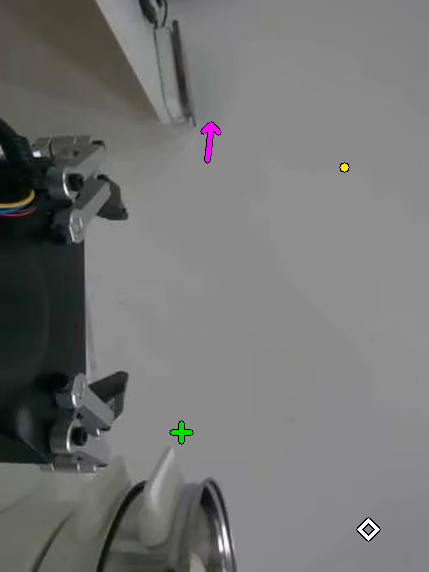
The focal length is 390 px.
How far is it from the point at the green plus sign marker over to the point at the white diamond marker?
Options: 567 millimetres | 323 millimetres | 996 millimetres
323 millimetres
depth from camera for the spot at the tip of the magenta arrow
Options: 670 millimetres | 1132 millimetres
670 millimetres
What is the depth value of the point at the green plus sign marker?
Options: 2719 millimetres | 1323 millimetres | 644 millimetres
644 millimetres
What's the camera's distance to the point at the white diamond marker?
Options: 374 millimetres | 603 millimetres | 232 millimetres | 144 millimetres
603 millimetres
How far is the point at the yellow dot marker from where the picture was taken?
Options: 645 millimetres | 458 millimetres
645 millimetres
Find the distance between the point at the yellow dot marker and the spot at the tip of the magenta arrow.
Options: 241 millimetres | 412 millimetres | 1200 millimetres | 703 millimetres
241 millimetres
